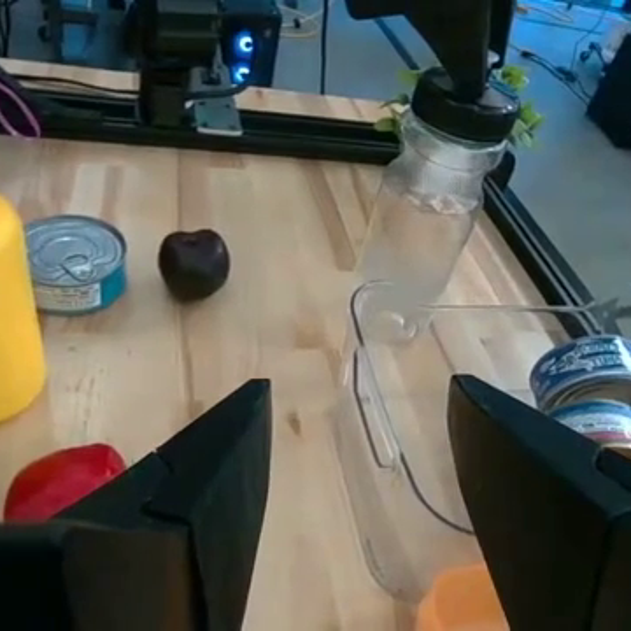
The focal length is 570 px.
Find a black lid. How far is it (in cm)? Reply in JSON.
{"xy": [479, 121], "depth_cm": 34.4}
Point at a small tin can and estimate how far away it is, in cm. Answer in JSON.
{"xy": [77, 246], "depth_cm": 43.4}
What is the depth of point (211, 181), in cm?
60.1
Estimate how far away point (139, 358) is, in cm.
41.1
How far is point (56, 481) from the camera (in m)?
0.275
